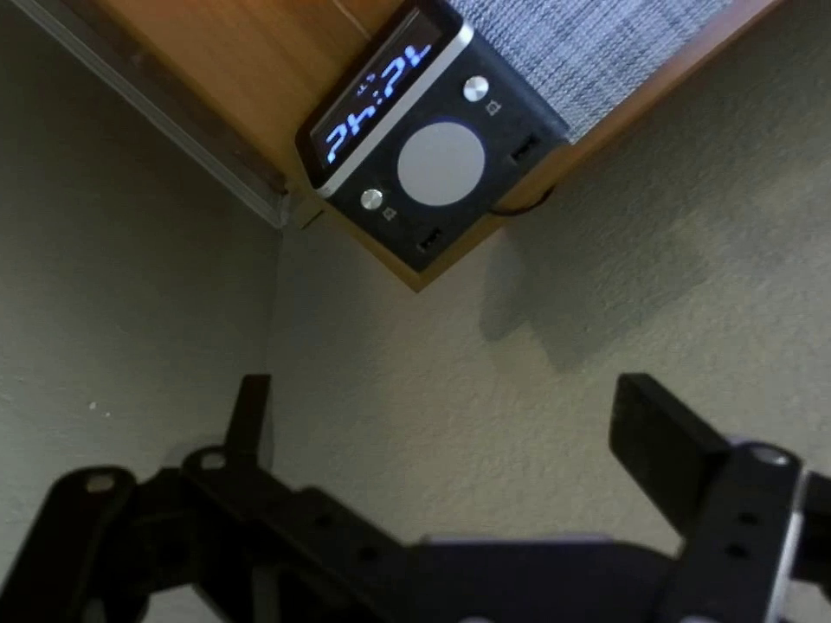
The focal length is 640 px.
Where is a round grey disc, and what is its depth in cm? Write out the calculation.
Pixel: (443, 150)
Edges: (397, 163), (484, 163)
Apparent size = 484 − 397 = 87 px
True size ≈ 3.9 cm
Distance = focal length × true size / apparent size = 640 × 3.9 / 87 = 28.7 cm
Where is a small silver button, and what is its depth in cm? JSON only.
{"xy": [478, 83], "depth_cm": 26.9}
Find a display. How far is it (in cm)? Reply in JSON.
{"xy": [393, 67], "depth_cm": 29.5}
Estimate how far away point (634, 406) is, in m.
0.148
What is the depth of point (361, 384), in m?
0.549
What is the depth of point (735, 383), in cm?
30.6
